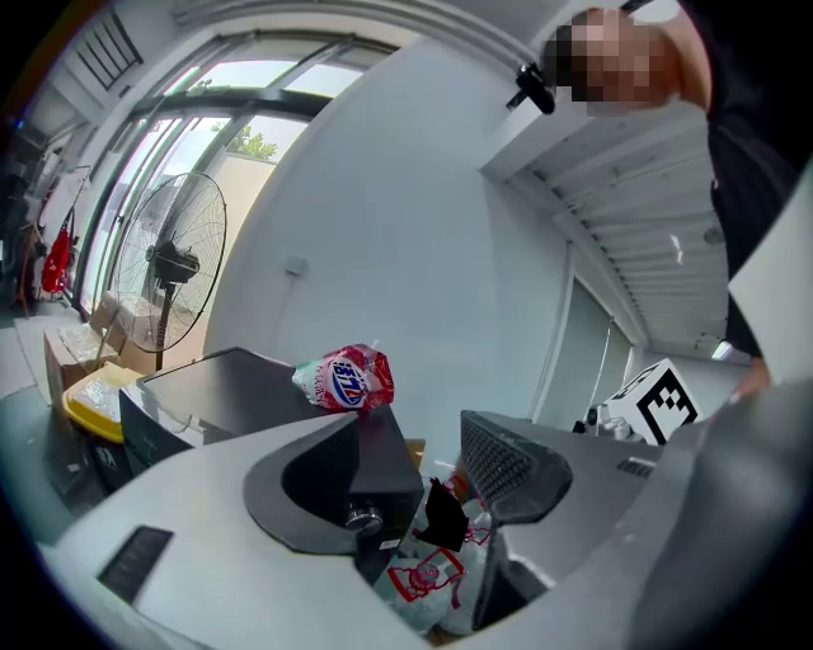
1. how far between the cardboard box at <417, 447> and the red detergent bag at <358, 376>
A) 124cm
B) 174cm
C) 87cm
C)
